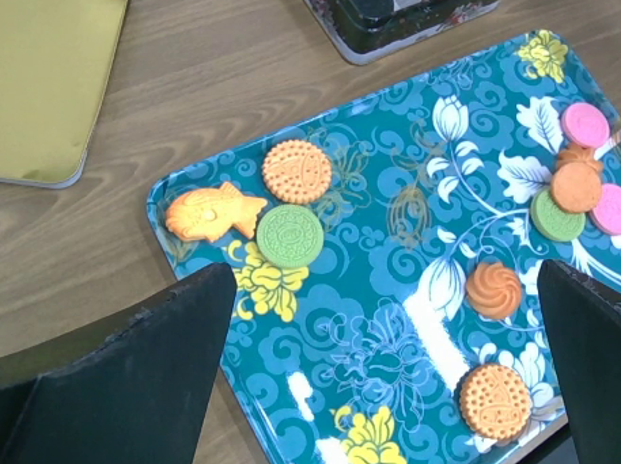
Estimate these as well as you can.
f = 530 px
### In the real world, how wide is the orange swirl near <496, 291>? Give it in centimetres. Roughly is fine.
4 centimetres

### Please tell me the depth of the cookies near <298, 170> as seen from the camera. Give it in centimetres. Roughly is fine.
Its depth is about 37 centimetres.

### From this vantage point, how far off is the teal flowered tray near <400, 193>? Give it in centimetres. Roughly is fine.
It's about 39 centimetres away.

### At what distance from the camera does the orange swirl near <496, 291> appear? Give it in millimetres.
373 millimetres or so.

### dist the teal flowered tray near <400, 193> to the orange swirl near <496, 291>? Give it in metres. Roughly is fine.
Approximately 0.10 metres.

